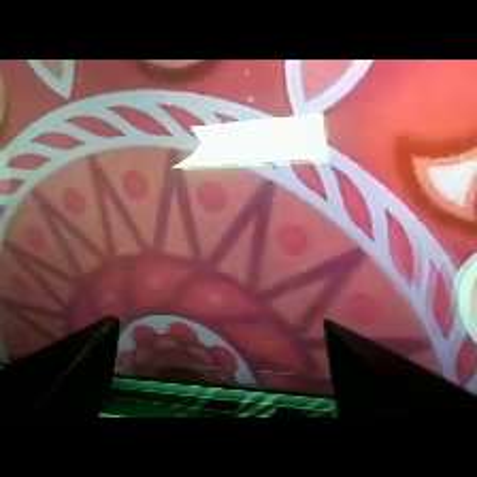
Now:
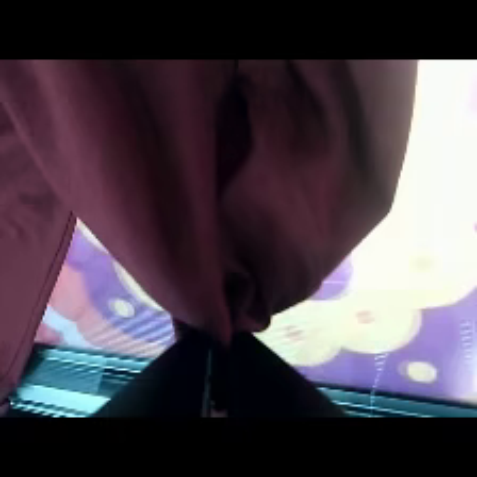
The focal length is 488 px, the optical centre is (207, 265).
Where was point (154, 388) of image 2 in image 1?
on the gripper
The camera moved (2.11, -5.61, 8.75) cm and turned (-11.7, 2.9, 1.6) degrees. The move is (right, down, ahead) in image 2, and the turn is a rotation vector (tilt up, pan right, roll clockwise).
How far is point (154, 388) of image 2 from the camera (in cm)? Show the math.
Match in image 1: it moves with the camera, so can't triangulate
Estimated depth ≈ 10.9 cm
